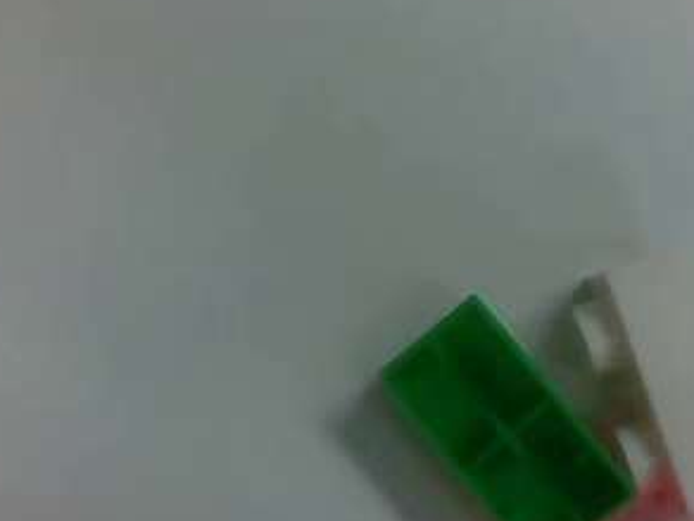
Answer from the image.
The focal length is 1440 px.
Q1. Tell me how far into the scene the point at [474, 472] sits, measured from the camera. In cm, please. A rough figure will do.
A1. 18 cm.

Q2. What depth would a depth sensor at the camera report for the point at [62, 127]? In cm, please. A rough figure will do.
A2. 19 cm.

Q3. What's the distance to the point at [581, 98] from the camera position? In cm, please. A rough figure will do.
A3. 19 cm.

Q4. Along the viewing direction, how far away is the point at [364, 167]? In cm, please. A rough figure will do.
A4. 19 cm.

